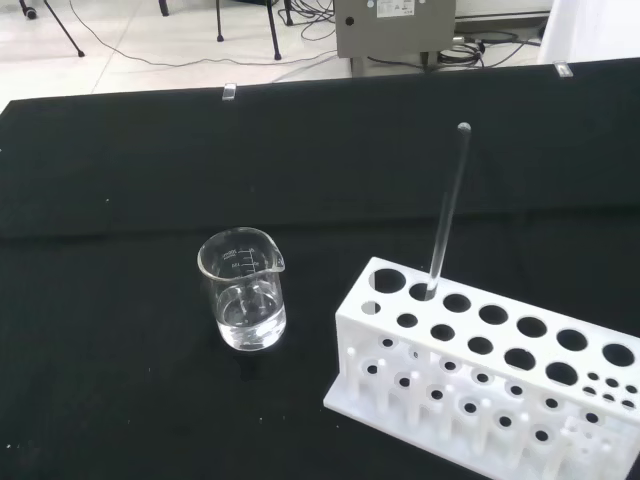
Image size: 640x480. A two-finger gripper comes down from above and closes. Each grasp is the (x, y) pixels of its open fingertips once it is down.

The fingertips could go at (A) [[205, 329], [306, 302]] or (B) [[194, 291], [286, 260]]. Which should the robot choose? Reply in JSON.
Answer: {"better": "B", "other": "misses"}

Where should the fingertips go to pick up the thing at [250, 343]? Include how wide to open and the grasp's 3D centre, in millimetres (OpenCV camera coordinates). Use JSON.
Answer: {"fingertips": [[192, 287], [292, 264]], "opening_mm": 90, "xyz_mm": [-71, 31, 543]}

